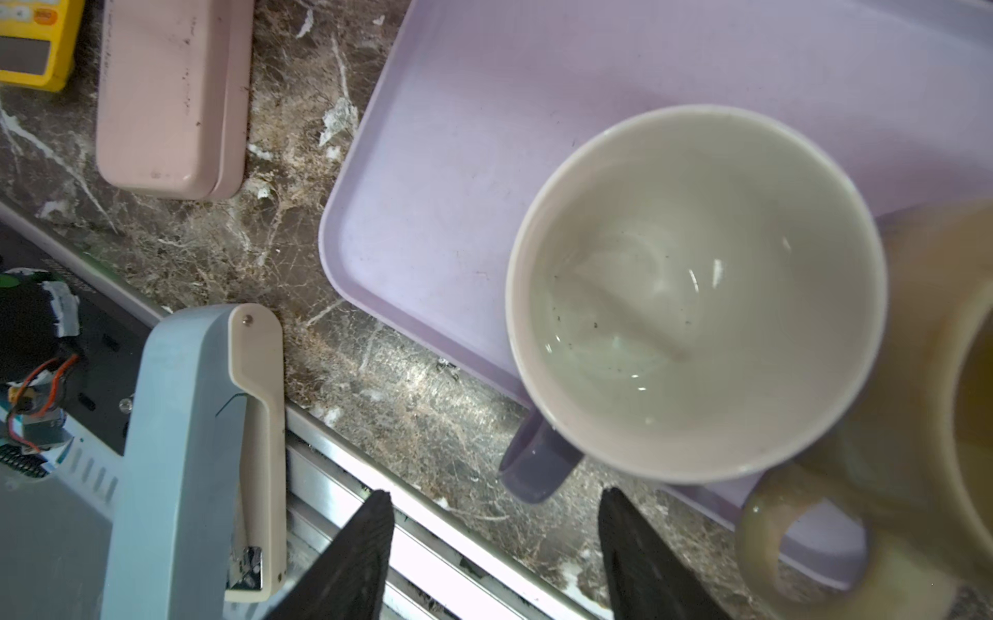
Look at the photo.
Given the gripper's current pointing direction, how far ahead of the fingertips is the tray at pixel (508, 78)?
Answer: The tray at pixel (508, 78) is 5.8 in ahead.
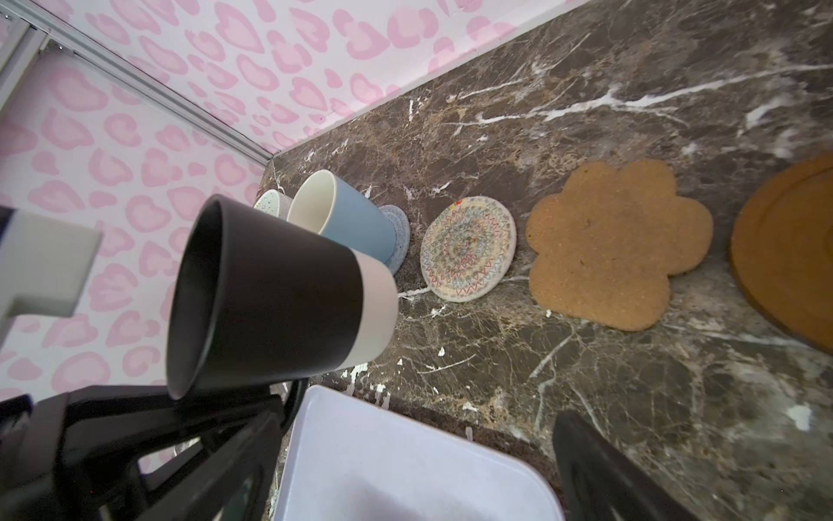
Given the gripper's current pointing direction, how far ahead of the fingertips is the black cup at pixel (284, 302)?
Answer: The black cup at pixel (284, 302) is 2.0 in ahead.
